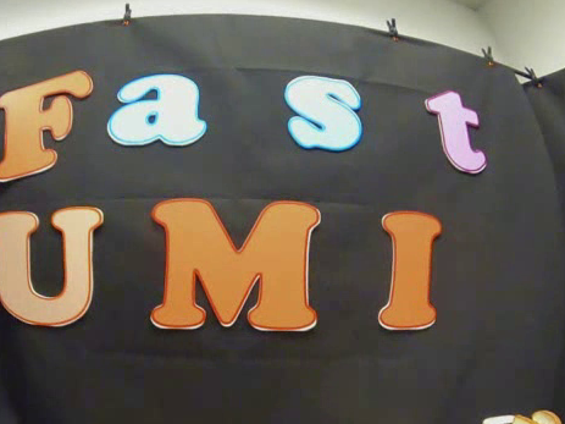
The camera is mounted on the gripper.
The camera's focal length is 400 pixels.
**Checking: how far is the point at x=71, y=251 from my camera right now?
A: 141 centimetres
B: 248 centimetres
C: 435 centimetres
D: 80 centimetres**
D

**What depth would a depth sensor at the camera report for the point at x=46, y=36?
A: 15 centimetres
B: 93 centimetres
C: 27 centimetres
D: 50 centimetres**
B

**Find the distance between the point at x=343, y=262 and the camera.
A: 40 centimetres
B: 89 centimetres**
B

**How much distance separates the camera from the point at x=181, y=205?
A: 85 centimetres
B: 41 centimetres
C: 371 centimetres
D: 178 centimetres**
A

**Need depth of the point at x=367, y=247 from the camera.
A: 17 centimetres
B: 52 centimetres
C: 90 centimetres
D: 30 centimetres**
C

